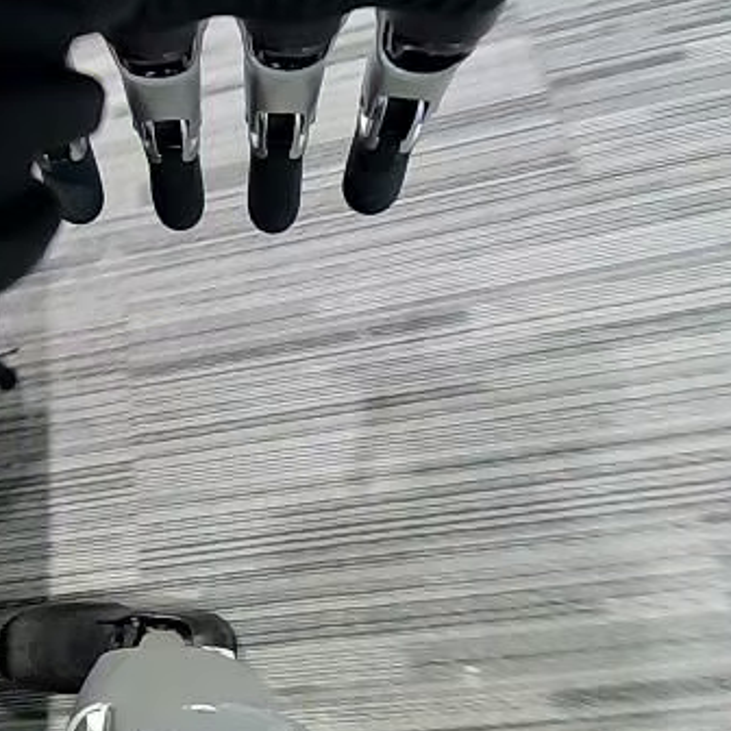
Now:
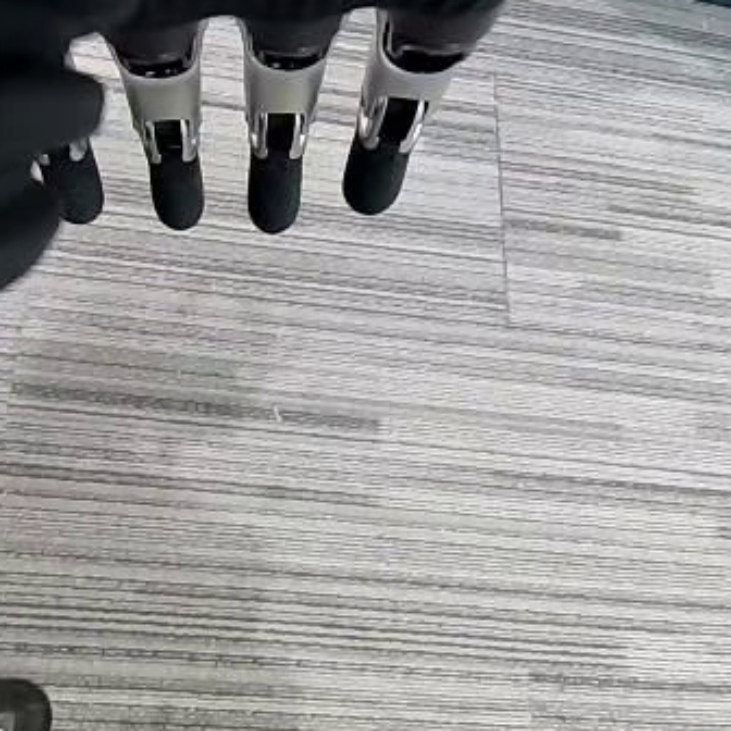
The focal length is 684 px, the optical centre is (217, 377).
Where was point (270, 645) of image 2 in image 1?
[410, 539]
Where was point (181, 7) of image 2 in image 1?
on the gripper
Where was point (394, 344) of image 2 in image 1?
[464, 236]
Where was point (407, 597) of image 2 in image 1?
[541, 468]
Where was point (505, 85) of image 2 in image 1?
out of view
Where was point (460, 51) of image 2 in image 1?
on the gripper
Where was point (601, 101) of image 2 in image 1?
out of view
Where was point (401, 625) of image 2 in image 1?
[541, 496]
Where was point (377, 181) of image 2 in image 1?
on the gripper
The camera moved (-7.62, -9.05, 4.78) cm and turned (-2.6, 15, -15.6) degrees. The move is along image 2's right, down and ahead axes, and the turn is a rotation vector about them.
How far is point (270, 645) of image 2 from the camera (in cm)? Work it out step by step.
Same point in image 1: (410, 539)
Lens distortion: small
Corrected for the turn = (410, 539) rotated by (2.6, -15, 15.6) degrees = (183, 523)
Disparity in y = 523 - 645 = -122 px
Pixels from centre = 523 - 377 = 146 px
Depth = (focal length · move down - pixels from centre · move ahead) / disparity = (684 · (-9.05) - 146 · 4.78) / (-122) = (-6190.2 - 697.88) / (-122) = -6888.08 / (-122) = 56.5 cm
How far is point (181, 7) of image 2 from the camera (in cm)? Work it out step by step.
Same point in image 1: it moves with the camera, so can't triangulate
Depth by eye ≈ 8.1 cm
